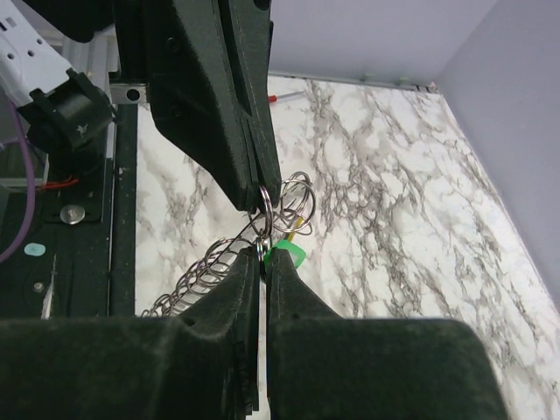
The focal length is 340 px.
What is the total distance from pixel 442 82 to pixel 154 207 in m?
0.770

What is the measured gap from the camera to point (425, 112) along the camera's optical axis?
0.796 meters

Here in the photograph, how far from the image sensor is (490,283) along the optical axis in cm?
60.4

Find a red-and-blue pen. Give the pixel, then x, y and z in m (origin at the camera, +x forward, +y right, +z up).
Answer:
(289,95), at (0.690, 0.013, 0.235)

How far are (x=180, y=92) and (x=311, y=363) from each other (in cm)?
14.1

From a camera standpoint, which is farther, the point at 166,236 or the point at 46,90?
the point at 166,236

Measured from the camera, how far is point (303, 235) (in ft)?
1.794

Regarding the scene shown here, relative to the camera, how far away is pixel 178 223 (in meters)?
0.500

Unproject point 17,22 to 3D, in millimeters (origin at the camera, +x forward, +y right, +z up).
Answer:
(343, -268, 192)

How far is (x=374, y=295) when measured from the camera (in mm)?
530

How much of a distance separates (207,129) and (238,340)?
0.304 feet

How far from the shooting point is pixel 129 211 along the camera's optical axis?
49.5 cm

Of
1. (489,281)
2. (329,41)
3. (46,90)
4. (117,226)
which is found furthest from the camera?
(329,41)

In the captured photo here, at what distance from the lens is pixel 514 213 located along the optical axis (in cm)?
70.4

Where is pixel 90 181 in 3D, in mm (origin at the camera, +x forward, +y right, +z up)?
(487, -275, 44)

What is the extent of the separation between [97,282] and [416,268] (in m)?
0.482

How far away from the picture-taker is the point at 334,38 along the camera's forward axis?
730mm

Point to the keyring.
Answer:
(267, 202)

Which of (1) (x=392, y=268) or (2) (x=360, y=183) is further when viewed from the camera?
(2) (x=360, y=183)
